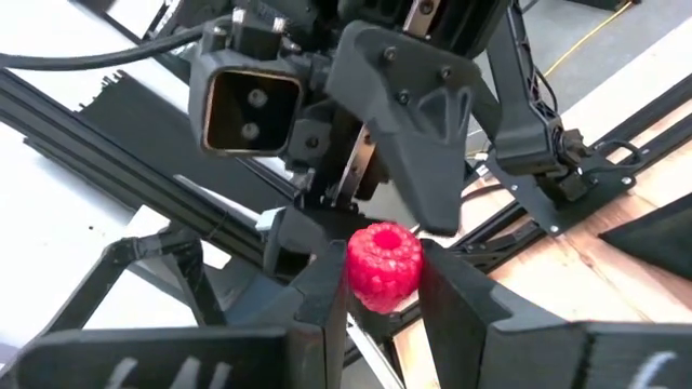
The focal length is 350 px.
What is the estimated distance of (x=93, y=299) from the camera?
1.562 feet

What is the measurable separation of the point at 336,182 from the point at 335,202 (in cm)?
1.1

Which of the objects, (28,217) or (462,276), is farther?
(28,217)

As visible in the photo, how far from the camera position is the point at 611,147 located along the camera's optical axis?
0.49 m

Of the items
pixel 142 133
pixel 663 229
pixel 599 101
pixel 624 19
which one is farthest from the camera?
pixel 142 133

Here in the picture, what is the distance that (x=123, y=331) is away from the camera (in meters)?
0.04

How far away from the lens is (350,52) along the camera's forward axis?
0.12 m

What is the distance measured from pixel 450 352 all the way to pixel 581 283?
45.8 cm

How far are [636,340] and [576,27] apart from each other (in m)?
2.64

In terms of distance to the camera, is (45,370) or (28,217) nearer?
(45,370)

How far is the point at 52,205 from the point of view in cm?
226.1

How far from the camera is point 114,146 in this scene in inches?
14.21

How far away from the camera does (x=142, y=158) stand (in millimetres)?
375

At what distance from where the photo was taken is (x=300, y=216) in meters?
0.17

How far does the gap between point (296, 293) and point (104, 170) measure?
15.11 inches

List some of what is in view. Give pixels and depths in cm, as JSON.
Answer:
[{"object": "red raspberry", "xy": [383, 266], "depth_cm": 9.5}]

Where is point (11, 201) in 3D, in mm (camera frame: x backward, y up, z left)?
(-2163, -39, 2137)

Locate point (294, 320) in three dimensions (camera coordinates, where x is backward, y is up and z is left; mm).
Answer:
(-60, -22, 10)
